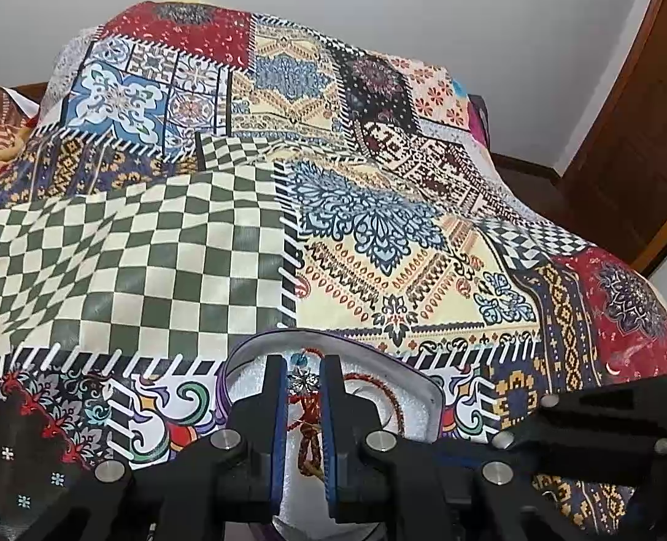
- camera depth of the small sparkly earring at (302, 380): 16 centimeters
- closest between the spot at (24, 51) and the spot at (102, 290): The spot at (102, 290)
- distance the small sparkly earring at (302, 380) to the spot at (397, 225): 13 centimeters
